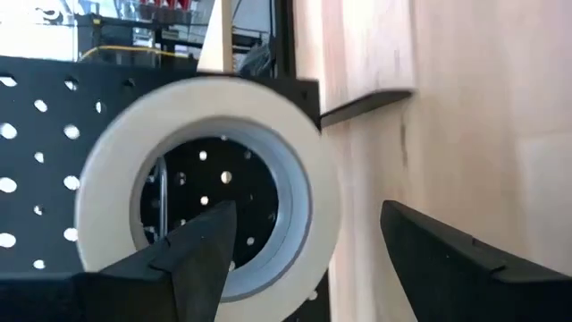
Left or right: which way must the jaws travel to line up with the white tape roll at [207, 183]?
left
